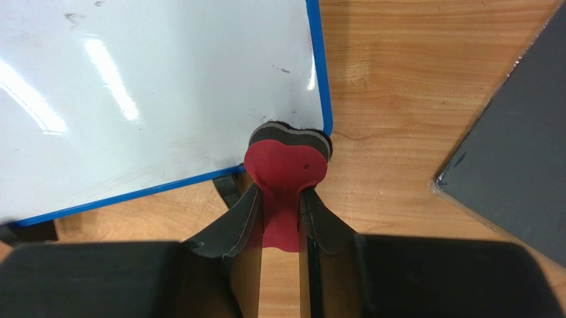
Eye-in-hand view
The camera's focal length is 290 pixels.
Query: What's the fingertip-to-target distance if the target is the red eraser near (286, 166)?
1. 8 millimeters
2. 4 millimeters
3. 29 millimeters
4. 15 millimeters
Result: 3
